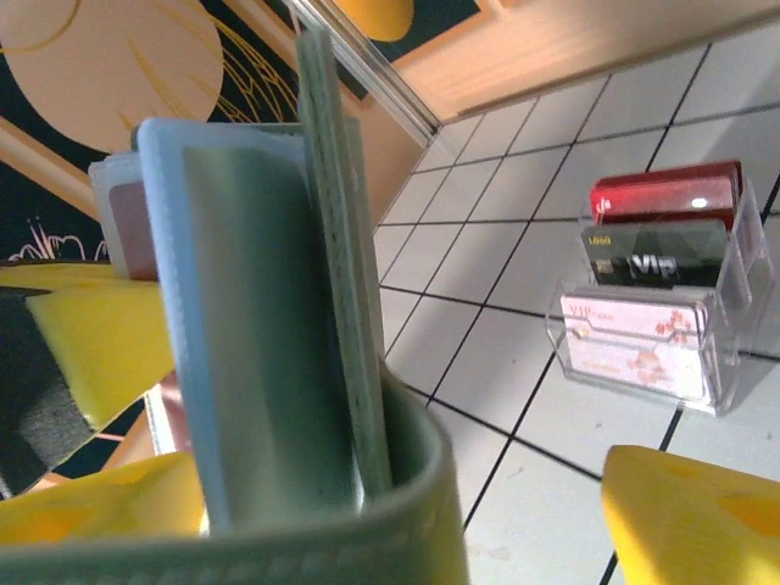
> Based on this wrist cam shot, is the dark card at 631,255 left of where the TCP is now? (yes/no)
no
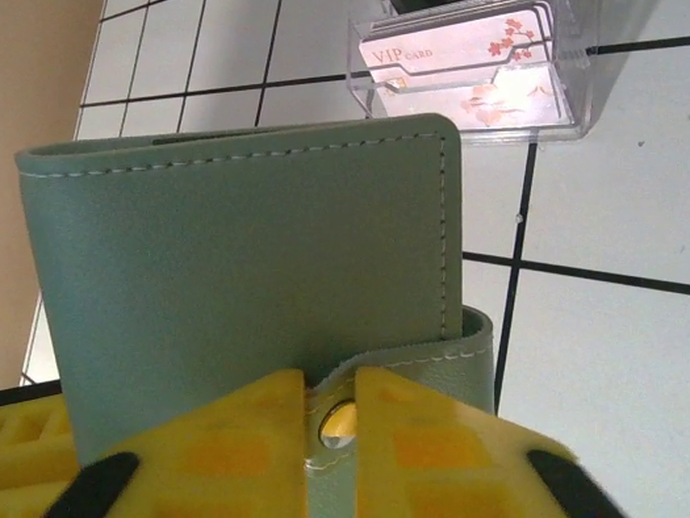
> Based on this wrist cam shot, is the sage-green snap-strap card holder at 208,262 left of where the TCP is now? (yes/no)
yes
